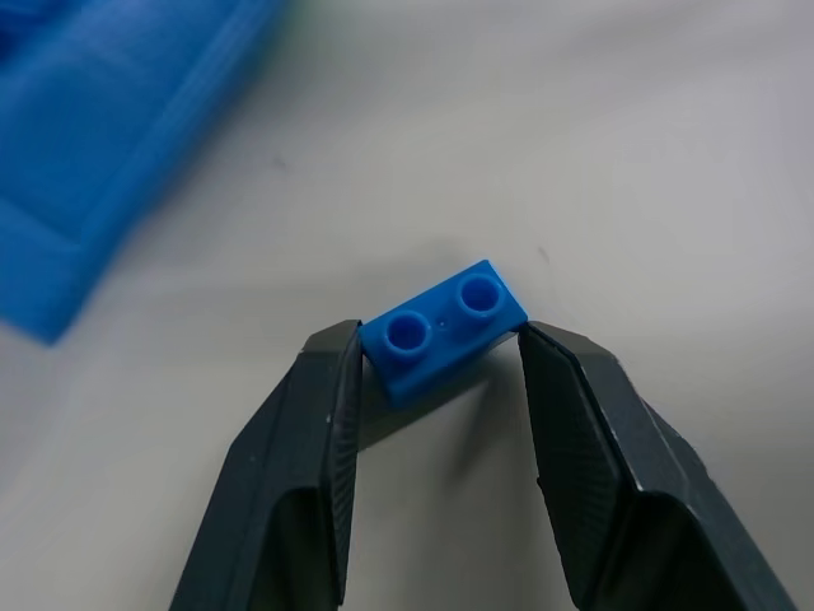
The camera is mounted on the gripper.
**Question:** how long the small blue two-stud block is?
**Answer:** 30 mm end to end.

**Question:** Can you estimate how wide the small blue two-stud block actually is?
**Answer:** About 16 mm.

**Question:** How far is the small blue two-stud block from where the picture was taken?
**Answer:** Its depth is about 95 mm.

